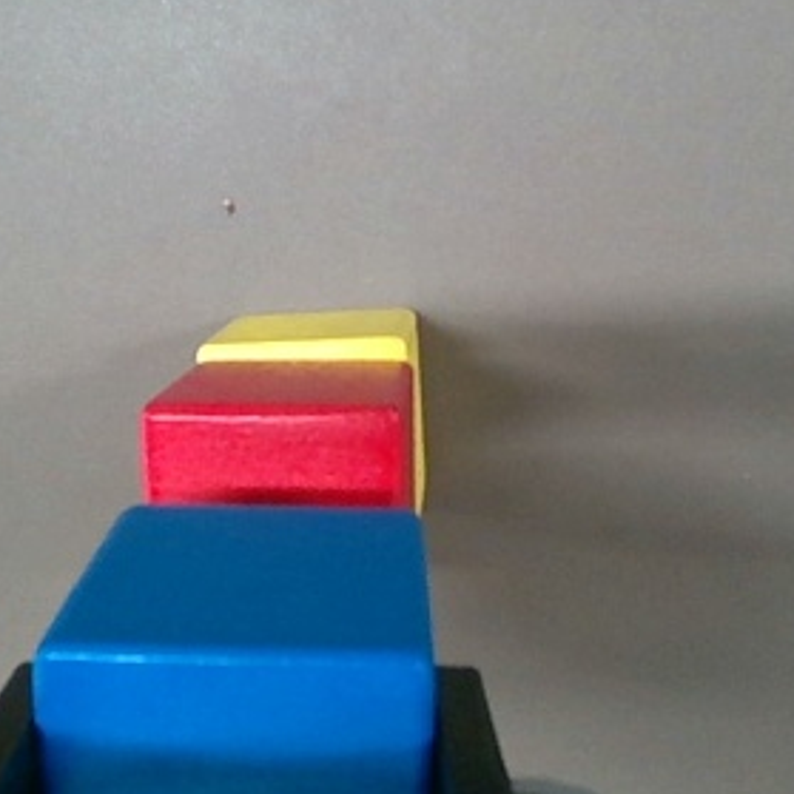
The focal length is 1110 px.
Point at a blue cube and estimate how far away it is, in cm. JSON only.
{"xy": [237, 735], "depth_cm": 12.9}
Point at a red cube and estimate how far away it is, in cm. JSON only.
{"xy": [277, 436], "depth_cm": 18.5}
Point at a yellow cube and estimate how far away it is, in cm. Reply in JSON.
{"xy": [348, 334], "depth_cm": 26.1}
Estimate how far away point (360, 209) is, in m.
0.29
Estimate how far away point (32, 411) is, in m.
0.31
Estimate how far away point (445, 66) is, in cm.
28.3
